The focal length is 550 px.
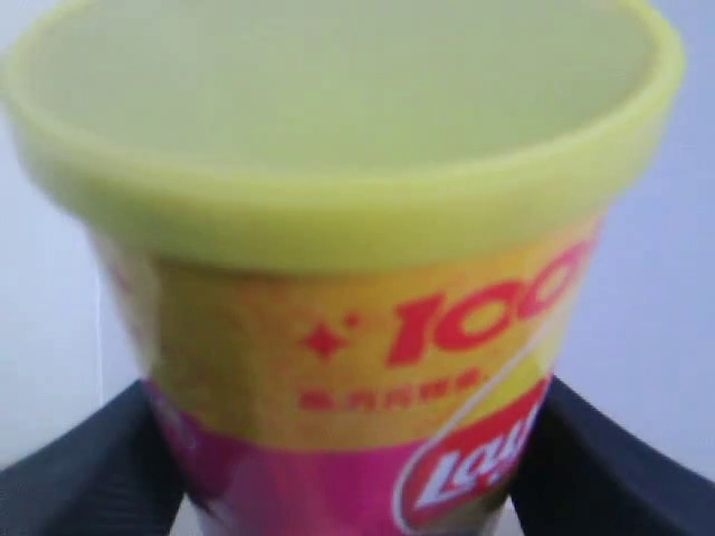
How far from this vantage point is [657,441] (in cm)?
39.4

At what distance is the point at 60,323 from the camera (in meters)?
0.586

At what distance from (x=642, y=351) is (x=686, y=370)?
2.8 cm

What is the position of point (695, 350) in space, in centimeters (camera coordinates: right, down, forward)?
(22.7, 7.0, 37.1)

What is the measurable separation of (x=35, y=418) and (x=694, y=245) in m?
0.686

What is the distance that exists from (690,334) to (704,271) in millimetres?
44

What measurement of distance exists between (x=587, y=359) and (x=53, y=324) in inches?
20.39

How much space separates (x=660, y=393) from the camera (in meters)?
0.387

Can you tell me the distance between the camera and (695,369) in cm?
37.2

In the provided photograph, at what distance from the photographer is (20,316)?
56.3cm

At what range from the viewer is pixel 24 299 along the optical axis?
21.74 inches

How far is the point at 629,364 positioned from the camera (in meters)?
0.398

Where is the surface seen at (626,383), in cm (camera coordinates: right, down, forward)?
(19.5, 10.0, 40.1)

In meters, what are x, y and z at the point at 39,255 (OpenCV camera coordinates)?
(-0.304, 0.010, 0.535)

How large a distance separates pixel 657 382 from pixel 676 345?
3.0cm

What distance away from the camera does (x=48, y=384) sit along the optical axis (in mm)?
625

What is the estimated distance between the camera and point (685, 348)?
1.229 ft
